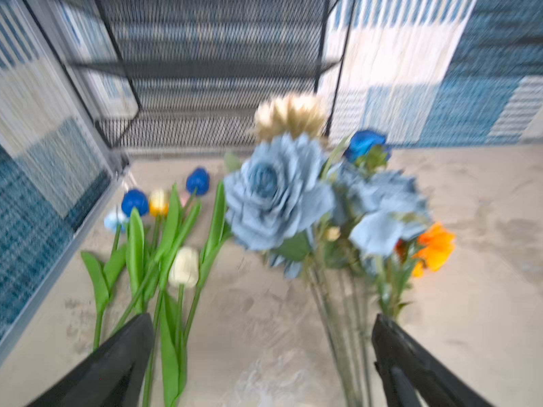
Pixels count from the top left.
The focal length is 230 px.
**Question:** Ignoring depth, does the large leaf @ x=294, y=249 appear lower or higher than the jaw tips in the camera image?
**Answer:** higher

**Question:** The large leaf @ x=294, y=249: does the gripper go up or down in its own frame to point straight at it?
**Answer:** down

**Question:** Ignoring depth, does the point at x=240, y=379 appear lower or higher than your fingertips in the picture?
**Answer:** lower

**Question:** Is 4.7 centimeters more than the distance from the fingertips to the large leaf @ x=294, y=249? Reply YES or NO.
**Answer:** NO

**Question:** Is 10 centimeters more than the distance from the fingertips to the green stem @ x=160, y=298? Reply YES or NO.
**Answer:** NO

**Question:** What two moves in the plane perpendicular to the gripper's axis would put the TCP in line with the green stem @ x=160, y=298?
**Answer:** left by 10.5 centimeters and down by 11.6 centimeters

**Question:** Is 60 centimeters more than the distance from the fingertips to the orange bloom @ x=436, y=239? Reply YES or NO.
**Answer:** YES

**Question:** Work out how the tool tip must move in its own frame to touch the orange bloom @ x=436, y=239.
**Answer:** right by 19.4 centimeters, down by 6.1 centimeters and forward by 13.7 centimeters

